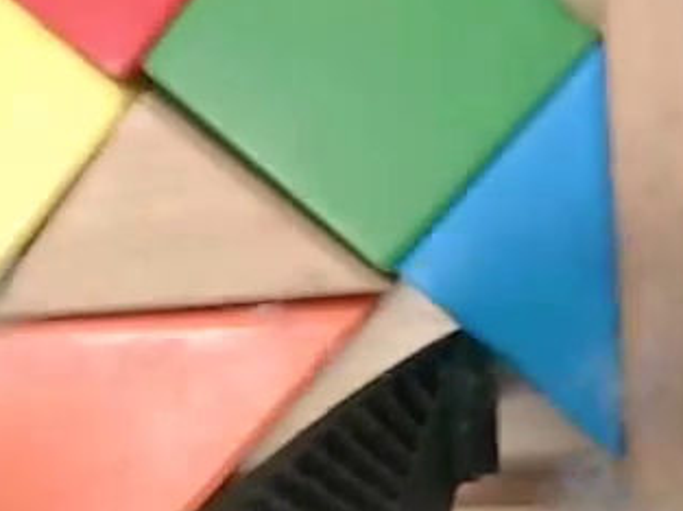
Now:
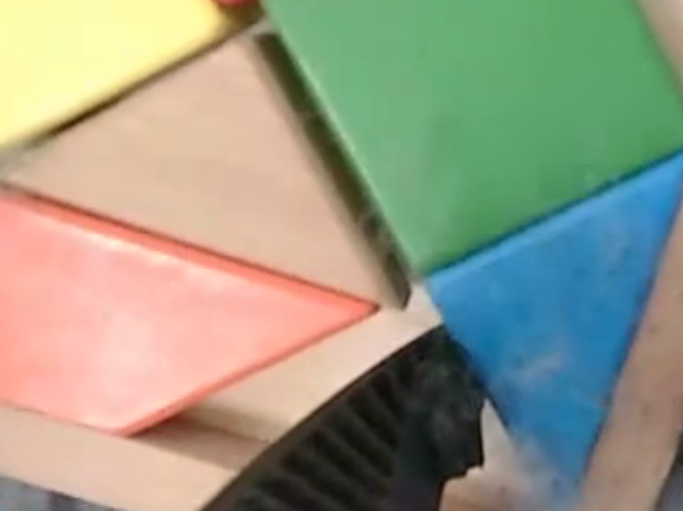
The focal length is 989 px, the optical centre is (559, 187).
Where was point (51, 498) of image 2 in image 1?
out of view
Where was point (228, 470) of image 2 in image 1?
out of view
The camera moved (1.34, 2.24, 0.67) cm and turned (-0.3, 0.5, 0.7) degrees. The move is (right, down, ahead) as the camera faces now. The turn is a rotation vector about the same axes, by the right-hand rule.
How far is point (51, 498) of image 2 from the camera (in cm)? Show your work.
Same point in image 1: out of view, so can't triangulate
Depth ≈ 13.4 cm
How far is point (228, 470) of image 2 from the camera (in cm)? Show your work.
Same point in image 1: out of view, so can't triangulate
Depth ≈ 12.5 cm
